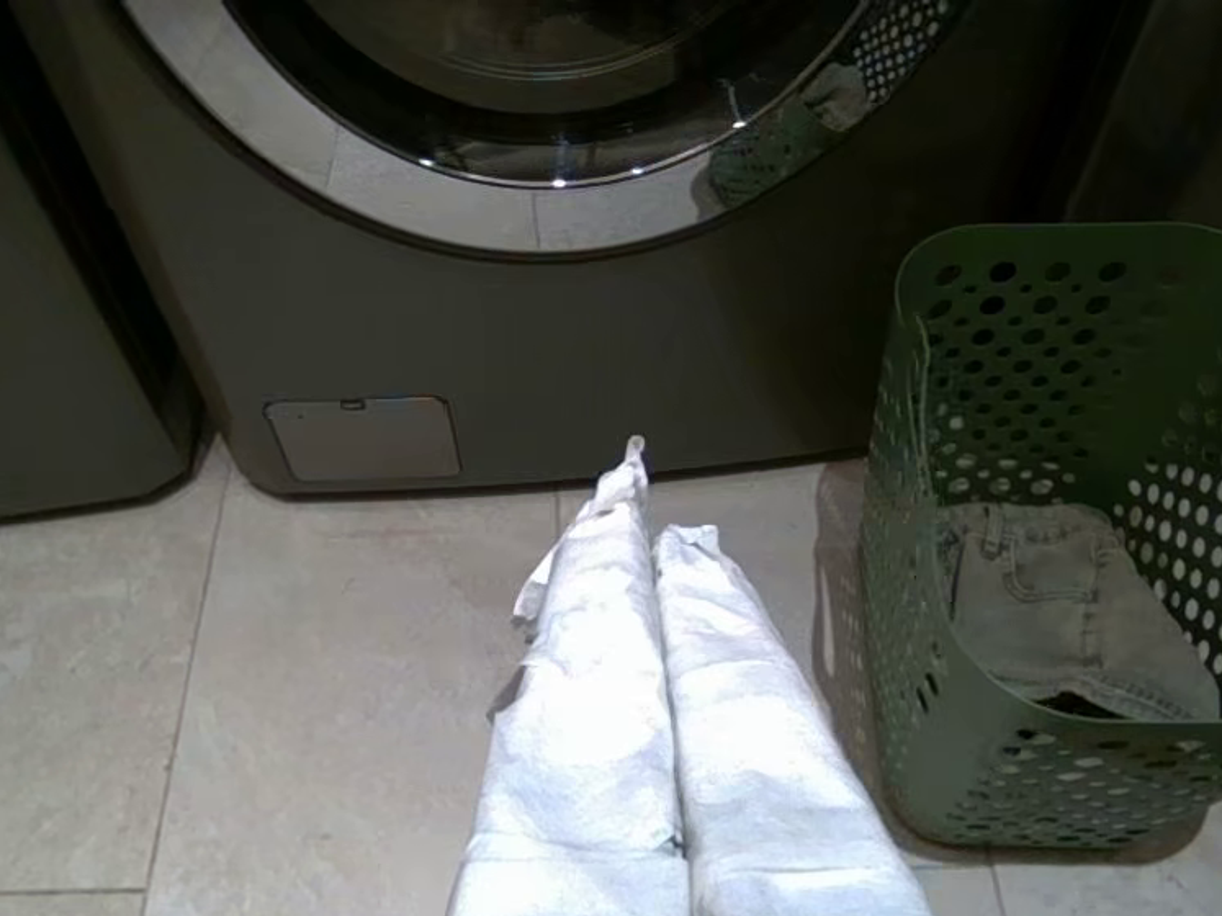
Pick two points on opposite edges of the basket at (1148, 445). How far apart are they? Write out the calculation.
Physical span ≈ 40.1 cm
Edges: (1147, 224), (1152, 829)
Span in the image = sqrt((1152 - 1147)^2 + (829 - 224)^2) = 605 px
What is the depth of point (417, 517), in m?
0.972
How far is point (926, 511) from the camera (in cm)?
59.7
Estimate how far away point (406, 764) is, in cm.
84.5
